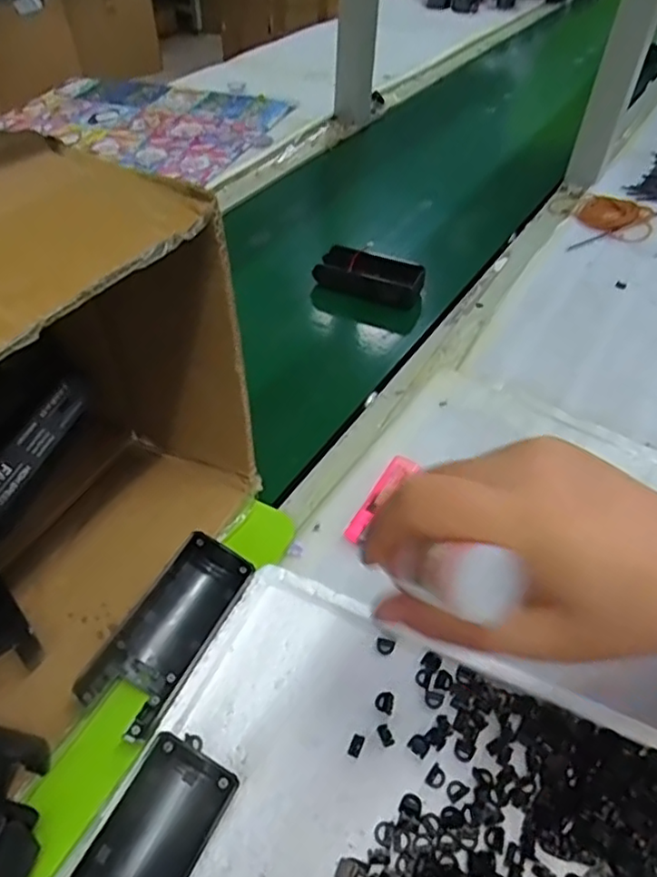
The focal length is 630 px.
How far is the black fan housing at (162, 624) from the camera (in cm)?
34.6
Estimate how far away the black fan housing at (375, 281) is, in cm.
63.7
